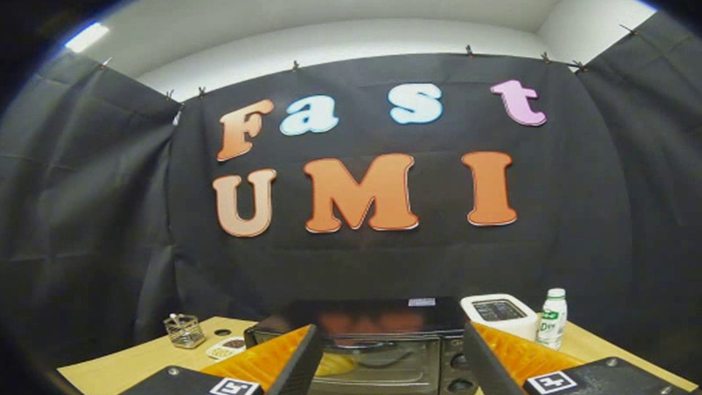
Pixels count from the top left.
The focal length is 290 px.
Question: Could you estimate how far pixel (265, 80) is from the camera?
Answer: 1147 mm

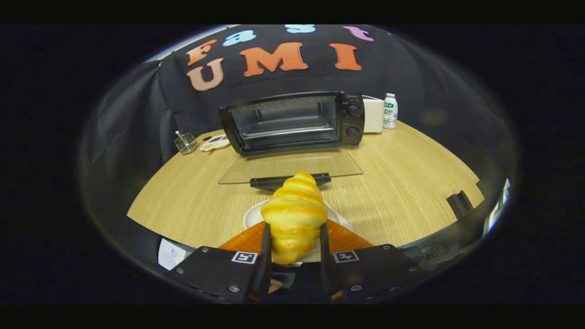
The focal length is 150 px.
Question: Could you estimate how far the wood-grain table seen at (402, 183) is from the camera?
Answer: 264 mm

